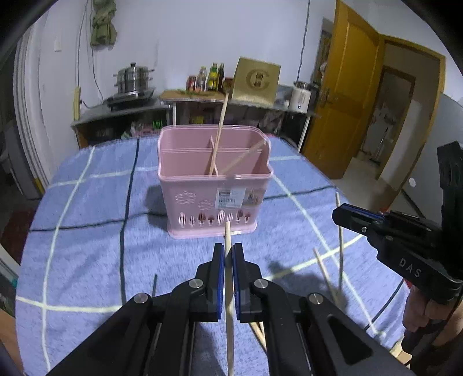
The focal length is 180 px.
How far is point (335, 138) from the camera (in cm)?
146.0
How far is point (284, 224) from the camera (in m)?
0.310
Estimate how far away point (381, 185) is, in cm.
212.1
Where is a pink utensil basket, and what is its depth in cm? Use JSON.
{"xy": [200, 201], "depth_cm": 23.0}
